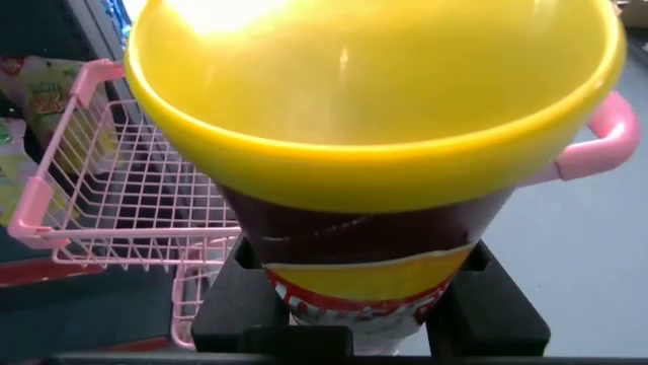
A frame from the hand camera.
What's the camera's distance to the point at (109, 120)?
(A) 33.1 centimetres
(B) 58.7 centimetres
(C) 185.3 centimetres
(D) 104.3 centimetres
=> B
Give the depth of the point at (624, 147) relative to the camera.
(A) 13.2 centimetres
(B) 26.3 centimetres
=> B
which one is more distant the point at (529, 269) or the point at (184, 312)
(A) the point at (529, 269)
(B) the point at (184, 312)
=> A
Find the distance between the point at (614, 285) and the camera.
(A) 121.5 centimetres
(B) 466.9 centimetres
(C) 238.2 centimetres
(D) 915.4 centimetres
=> A
